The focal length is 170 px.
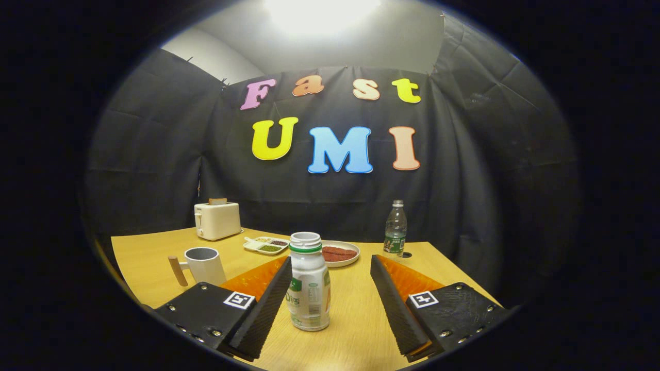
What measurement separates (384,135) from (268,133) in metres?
0.752

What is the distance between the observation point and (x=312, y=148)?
971mm

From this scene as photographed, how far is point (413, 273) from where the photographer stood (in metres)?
0.101

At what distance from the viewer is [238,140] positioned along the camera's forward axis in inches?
41.13

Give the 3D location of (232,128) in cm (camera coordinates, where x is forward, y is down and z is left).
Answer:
(106.2, -57.4, 79.1)

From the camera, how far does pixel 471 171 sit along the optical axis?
2.090ft

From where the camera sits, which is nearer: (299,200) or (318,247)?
(318,247)

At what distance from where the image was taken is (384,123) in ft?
3.073

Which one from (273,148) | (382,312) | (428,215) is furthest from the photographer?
(273,148)

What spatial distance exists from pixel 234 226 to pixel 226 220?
68 mm

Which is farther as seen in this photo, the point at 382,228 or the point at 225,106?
the point at 225,106

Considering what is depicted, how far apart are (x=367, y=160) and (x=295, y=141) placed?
45.9 cm

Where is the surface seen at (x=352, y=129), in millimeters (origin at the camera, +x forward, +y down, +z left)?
(953, -436, -115)

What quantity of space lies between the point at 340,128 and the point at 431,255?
0.908 metres

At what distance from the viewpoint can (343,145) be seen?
0.951 m

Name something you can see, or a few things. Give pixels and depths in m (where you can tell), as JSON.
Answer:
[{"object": "white plate", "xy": [340, 253], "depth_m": 0.513}, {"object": "wooden handle", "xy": [178, 271]}, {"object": "uncapped white plastic juice bottle", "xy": [308, 283], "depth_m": 0.158}]

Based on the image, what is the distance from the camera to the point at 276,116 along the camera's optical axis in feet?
3.352

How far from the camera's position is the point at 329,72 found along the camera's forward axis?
1008mm
